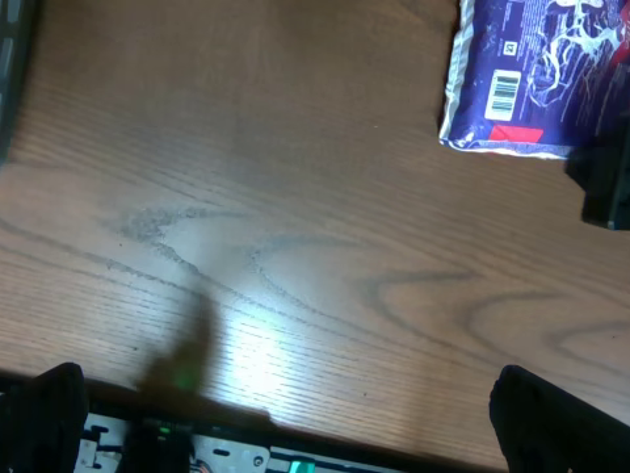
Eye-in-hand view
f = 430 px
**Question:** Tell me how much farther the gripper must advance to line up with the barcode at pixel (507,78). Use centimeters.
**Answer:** 24.0 cm

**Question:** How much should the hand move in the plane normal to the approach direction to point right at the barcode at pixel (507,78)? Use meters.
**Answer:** Right 0.153 m / up 0.042 m

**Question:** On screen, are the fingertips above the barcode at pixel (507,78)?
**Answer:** No

